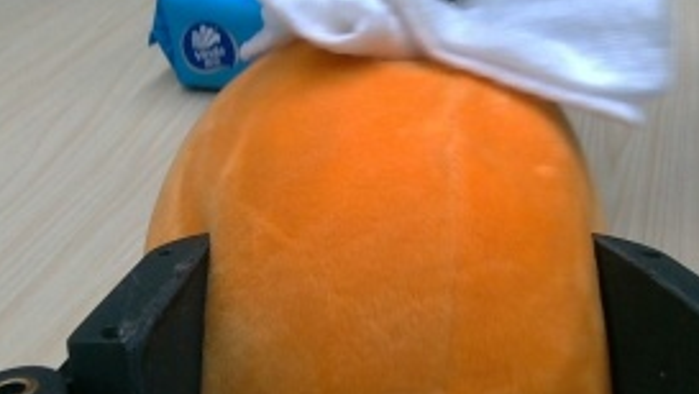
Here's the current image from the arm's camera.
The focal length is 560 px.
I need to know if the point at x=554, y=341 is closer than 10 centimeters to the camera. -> Yep.
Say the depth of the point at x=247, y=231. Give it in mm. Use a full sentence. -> The camera is separated from the point at x=247, y=231 by 79 millimeters.
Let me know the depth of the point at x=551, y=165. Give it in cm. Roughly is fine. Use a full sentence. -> Looking through the camera, the point at x=551, y=165 is about 8 centimeters away.
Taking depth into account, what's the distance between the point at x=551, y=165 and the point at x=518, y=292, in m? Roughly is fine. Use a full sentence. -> The actual distance between the point at x=551, y=165 and the point at x=518, y=292 is close to 0.02 meters.
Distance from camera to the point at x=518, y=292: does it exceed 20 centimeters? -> Nope.
